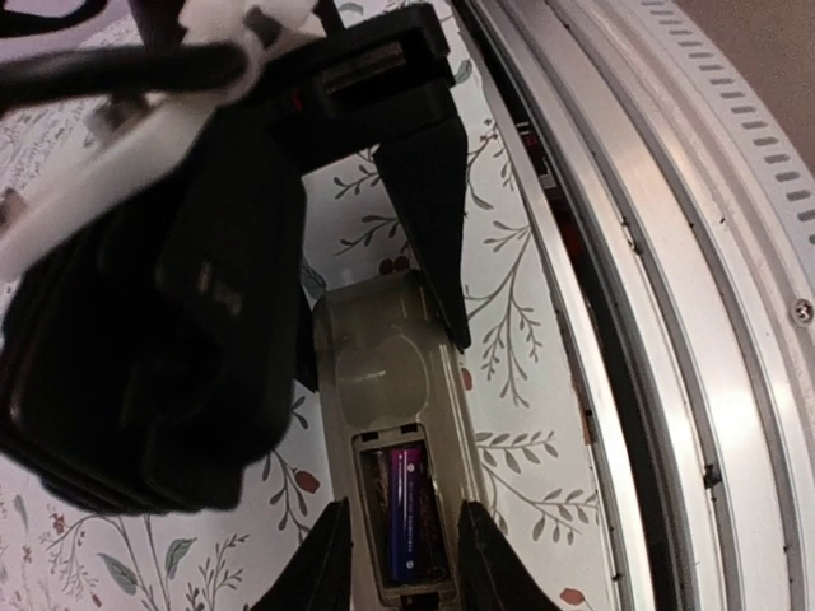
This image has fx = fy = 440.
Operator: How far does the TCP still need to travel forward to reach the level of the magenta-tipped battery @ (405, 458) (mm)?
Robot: 31 mm
